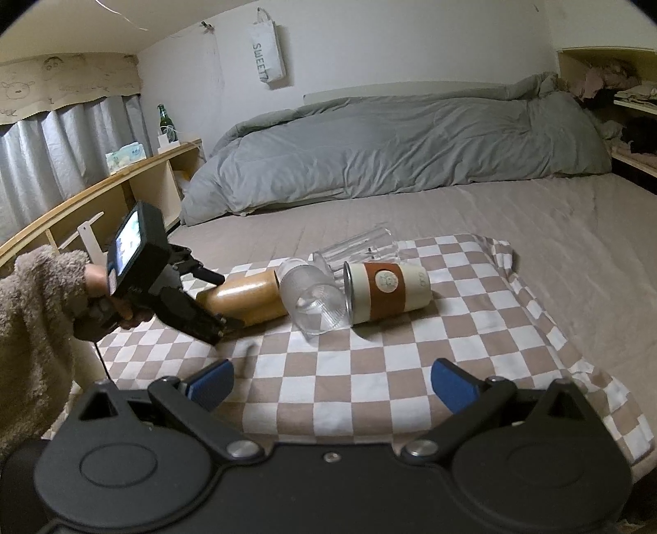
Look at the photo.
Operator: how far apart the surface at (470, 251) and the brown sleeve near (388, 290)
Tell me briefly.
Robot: Around 0.229 metres.
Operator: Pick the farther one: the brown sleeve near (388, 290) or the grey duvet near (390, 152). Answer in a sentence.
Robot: The grey duvet is farther.
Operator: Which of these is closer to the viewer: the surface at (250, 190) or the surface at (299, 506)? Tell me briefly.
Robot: The surface at (299, 506), I think.
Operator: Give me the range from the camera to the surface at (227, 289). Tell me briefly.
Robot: Somewhere near 0.414 metres.
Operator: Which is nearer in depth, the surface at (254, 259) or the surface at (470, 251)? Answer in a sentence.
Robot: The surface at (470, 251) is closer to the camera.
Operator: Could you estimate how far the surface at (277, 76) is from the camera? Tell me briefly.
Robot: 1.130 metres or so.
